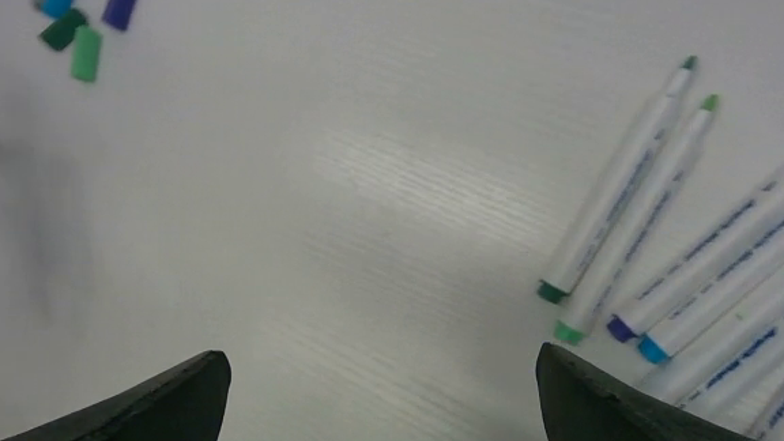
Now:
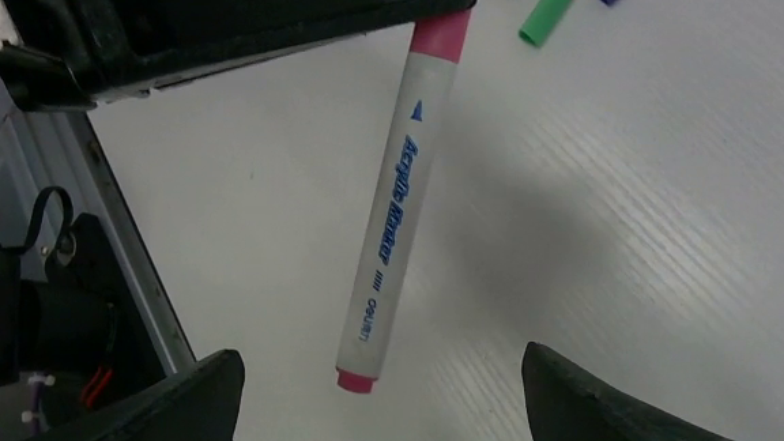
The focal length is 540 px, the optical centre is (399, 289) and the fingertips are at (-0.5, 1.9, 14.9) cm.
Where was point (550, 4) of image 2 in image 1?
[83, 46]
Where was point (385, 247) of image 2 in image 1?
out of view
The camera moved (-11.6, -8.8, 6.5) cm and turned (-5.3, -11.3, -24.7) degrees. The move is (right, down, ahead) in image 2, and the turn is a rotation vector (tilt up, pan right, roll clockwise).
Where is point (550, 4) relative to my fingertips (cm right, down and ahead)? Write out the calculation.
In image 1: (83, 46)
Lens distortion: small
Without the rotation = (83, 46) rotated by (5.3, 11.3, 24.7) degrees = (331, -84)
Shift in x = 331 - 550 = -219 px
Pixels from centre = 331 - 399 = -68 px
Depth = (focal length * move right - pixels from centre * move ahead) / shift = (540 * (-11.6) - (-68) * 6.5) / (-219) = (-6264 - (-442)) / (-219) = -5822 / (-219) = 26.6 cm
Right of the camera: about 7.5 cm
Down from the camera: about -14.2 cm
From the fingertips = (right, down, depth) - fingertips = (7.5, -14.2, 26.6) - (-0.5, 1.9, 14.9) = (8.0, -16.1, 11.7) cm
Would the fingertips close on that exact spot? no
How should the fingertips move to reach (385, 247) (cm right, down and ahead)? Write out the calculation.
In image 1: out of view, so can't triangulate
Depth: about 14.0 cm
Right of the camera = (x - centre x) * depth / focal length = (385 - 399) * 14.0 / 540 = -0.4 cm
Down from the camera = (y - centre y) * depth / focal length = (247 - 289) * 14.0 / 540 = -1.1 cm
From the fingertips = (right, down, depth) - fingertips = (-0.4, -1.1, 14.0) - (-0.5, 1.9, 14.9) = (0.1, -3.0, -0.9) cm
Would the fingertips close on that exact spot? no
